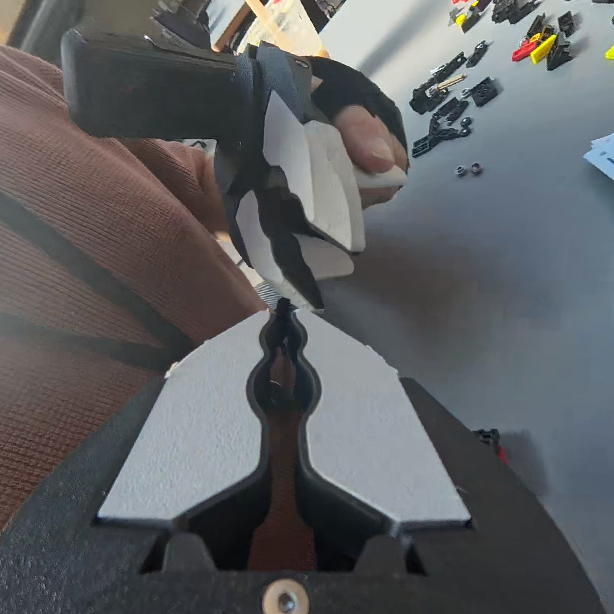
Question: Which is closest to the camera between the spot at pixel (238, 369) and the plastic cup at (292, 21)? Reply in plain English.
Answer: Weighing the spot at pixel (238, 369) against the plastic cup at (292, 21) for camera distance, the nearer is the spot at pixel (238, 369).

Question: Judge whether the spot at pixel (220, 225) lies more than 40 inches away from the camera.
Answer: No.

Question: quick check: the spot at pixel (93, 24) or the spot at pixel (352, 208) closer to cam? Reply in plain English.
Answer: Comparing the spot at pixel (93, 24) and the spot at pixel (352, 208), the smaller distance from the camera belongs to the spot at pixel (352, 208).

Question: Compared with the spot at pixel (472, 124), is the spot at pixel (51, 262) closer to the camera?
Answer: Yes.

